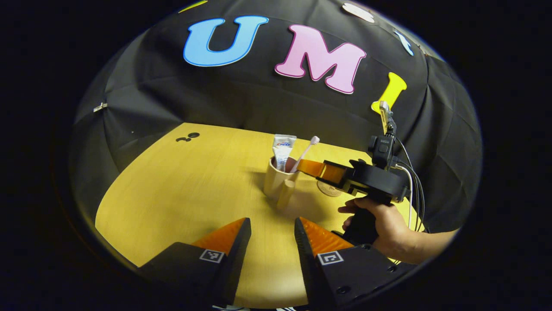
How far away from the viewer does the spot at (241,197) sit? (in cm) Number only.
31.2

Which object lies further away from the lens, the spot at (259,176) or the spot at (270,144)?
spot at (270,144)

What's the camera depth reading for the spot at (165,141)? (in cm) Number only.
41.5

What depth would a depth sensor at the camera report for the spot at (311,189)? (in cm) Number only.
38.6

How far is the spot at (296,69) from the spot at (165,141)? (in cm) Number only.
59.5

What distance separates the spot at (186,150) from the camera? (in cm) Number only.
40.8

